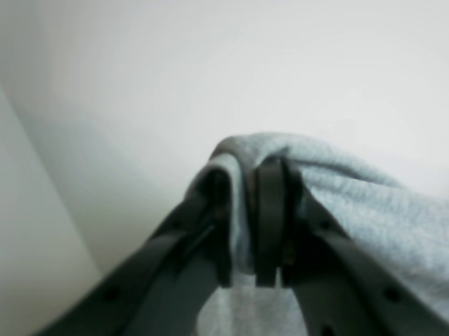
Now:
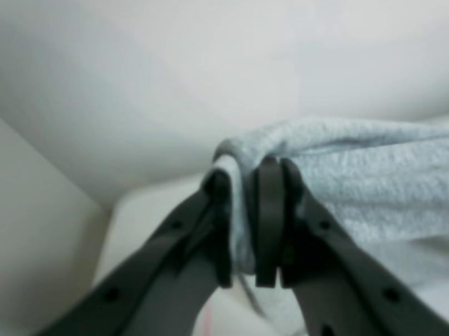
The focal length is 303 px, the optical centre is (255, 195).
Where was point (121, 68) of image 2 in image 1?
hidden
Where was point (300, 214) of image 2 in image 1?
on the gripper
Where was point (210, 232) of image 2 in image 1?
on the gripper
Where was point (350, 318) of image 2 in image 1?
on the gripper
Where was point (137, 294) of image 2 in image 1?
on the gripper
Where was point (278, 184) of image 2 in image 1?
on the gripper
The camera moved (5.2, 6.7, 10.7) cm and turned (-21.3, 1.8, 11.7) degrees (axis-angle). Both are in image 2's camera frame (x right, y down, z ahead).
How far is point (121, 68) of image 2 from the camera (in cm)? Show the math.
Match in image 1: hidden, so can't triangulate
Estimated depth ~ 46.6 cm
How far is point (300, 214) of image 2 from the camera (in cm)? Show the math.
Match in image 1: it moves with the camera, so can't triangulate
Estimated depth ~ 9.2 cm
